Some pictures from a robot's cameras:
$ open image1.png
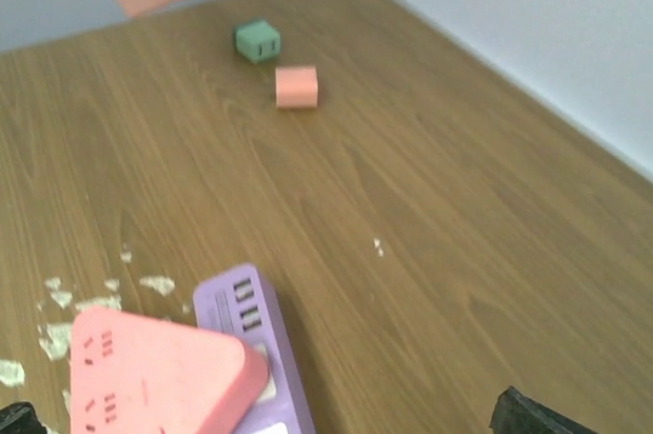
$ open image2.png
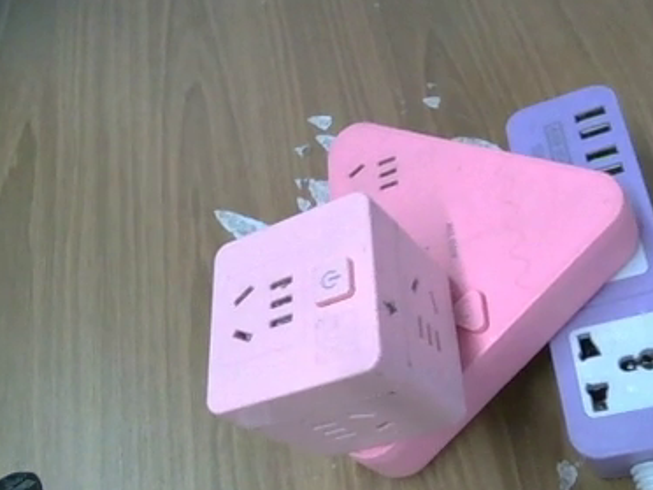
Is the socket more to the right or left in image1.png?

left

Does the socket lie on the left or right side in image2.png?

right

